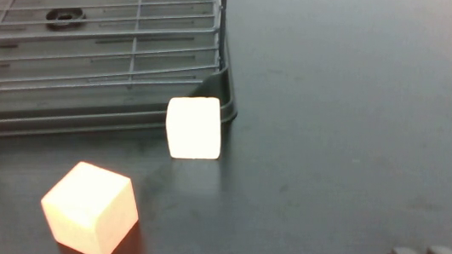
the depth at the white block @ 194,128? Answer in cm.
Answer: 37.3 centimeters
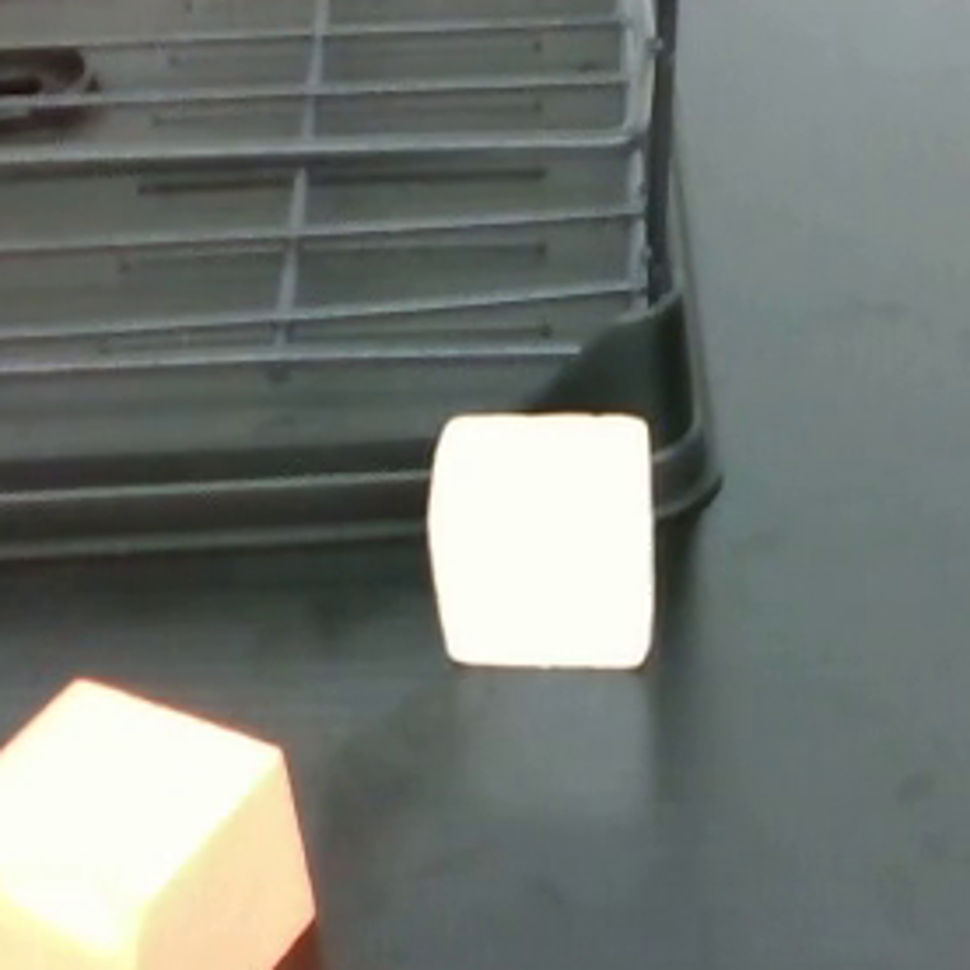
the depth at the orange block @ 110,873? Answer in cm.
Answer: 29.7 centimeters
